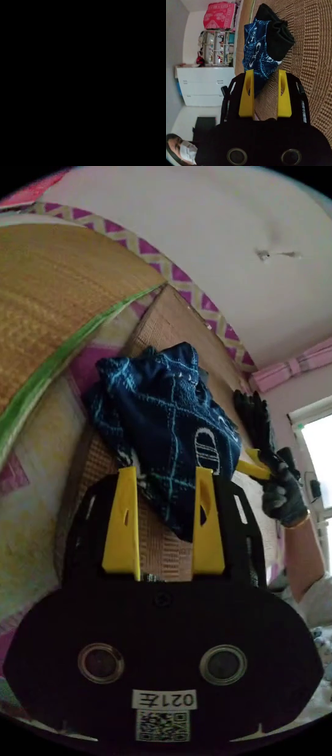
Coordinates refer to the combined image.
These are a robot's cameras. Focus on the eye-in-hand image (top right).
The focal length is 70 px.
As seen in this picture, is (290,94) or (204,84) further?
(204,84)

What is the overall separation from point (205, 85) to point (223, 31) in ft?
5.967

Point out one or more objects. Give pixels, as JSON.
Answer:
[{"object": "black garment", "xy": [276, 34]}]

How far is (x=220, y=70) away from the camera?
2.202m

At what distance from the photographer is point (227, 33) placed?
2188mm

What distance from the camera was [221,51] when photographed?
2392mm

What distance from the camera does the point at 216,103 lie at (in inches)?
99.94

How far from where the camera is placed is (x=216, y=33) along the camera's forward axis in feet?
6.952

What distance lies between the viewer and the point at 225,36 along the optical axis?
2.196 m

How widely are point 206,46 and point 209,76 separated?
1064mm

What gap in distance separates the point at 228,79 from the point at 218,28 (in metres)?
1.628

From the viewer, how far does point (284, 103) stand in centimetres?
6.6

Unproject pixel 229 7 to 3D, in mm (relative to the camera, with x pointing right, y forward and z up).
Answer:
(-728, 1472, 2095)

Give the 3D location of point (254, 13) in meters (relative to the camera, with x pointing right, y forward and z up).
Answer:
(0.007, 0.338, 0.422)

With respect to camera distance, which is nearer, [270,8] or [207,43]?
[270,8]

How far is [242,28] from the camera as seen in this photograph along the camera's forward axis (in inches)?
28.04

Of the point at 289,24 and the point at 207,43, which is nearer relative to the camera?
the point at 289,24

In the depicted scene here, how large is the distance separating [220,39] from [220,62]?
77.7cm
